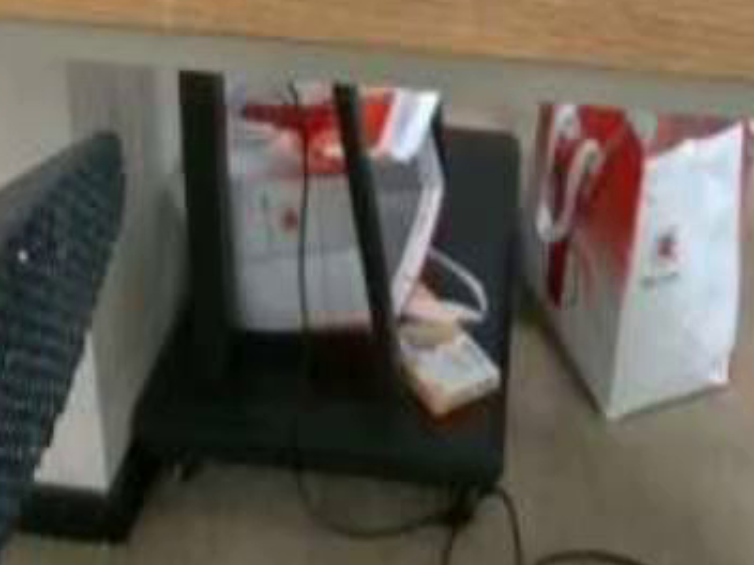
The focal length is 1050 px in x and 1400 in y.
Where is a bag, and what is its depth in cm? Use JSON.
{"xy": [635, 215], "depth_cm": 127.9}
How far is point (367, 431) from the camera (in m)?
1.215
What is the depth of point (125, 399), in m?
1.183
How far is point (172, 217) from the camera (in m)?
1.307
